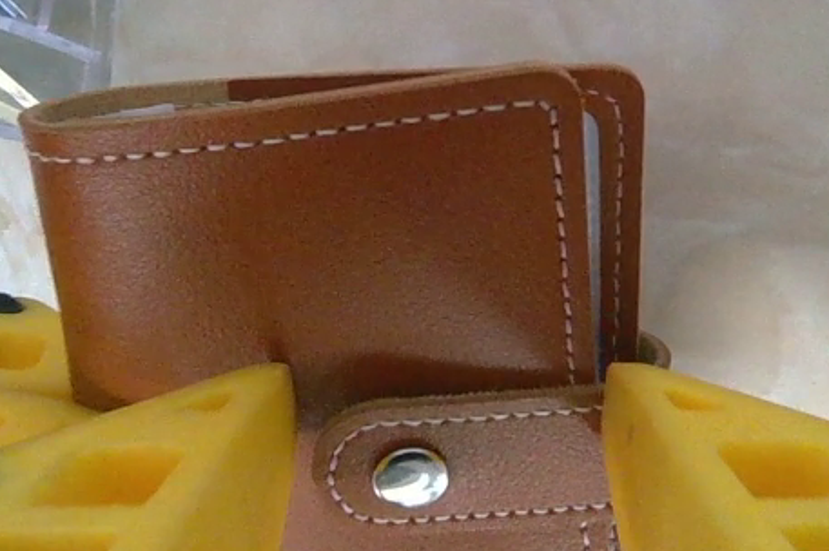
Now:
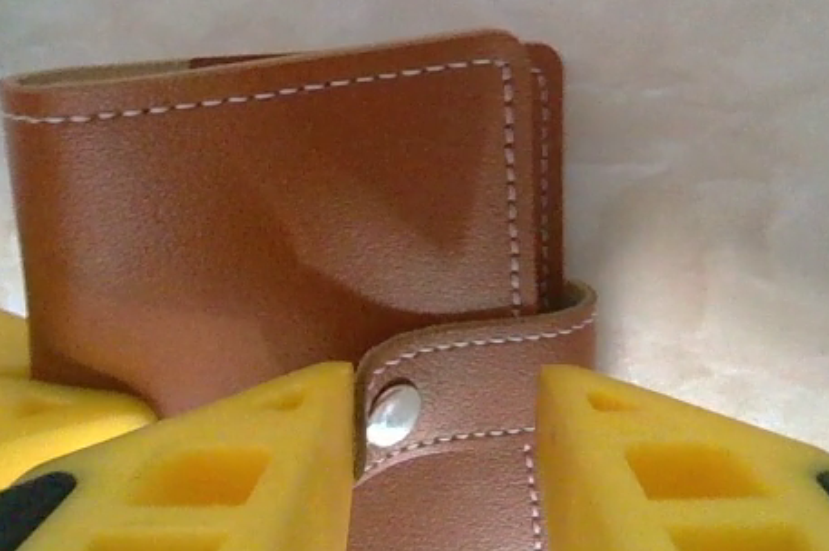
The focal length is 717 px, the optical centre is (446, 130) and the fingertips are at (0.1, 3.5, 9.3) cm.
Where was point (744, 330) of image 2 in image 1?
[820, 401]
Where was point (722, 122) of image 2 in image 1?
[805, 185]
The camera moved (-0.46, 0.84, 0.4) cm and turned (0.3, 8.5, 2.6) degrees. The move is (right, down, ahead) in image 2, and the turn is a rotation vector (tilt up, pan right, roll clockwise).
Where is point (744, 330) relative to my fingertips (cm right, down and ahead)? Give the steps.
In image 1: (820, 401)
Lens distortion: small
With the camera's turn undone = (820, 401) rotated by (-0.3, -8.5, -2.6) degrees = (705, 374)
Shift in y = 374 - 330 = 44 px
Pixels from centre = 374 - 130 = 244 px
Depth = (focal length * move down - pixels from centre * move ahead) / shift = (717 * 0.84 - 244 * 0.4) / 44 = (602.28 - 97.6) / 44 = 504.68 / 44 = 11.5 cm
Right of the camera = (x - centre x) * depth / focal length = (744 - 446) * 11.5 / 717 = 4.8 cm
Down from the camera = (y - centre y) * depth / focal length = (330 - 130) * 11.5 / 717 = 3.2 cm
From the fingertips = (right, down, depth) - fingertips = (4.8, 3.2, 11.5) - (0.1, 3.5, 9.3) = (4.7, -0.3, 2.2) cm
Between the fingers? no
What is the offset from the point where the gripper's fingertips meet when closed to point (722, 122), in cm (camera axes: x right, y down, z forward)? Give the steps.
In image 1: (805, 185)
Lens distortion: small
With the camera's turn undone = (805, 185) rotated by (-0.3, -8.5, -2.6) degrees = (682, 172)
Shift in y = 172 - 122 = 50 px
Pixels from centre = 172 - 130 = 42 px
Depth = (focal length * move down - pixels from centre * move ahead) / shift = (717 * 0.84 - 42 * 0.4) / 50 = (602.28 - 16.8) / 50 = 585.48 / 50 = 11.7 cm
Right of the camera = (x - centre x) * depth / focal length = (722 - 446) * 11.7 / 717 = 4.5 cm
Down from the camera = (y - centre y) * depth / focal length = (122 - 130) * 11.7 / 717 = -0.1 cm
From the fingertips = (right, down, depth) - fingertips = (4.5, -0.1, 11.7) - (0.1, 3.5, 9.3) = (4.4, -3.6, 2.4) cm
Between the fingers? no
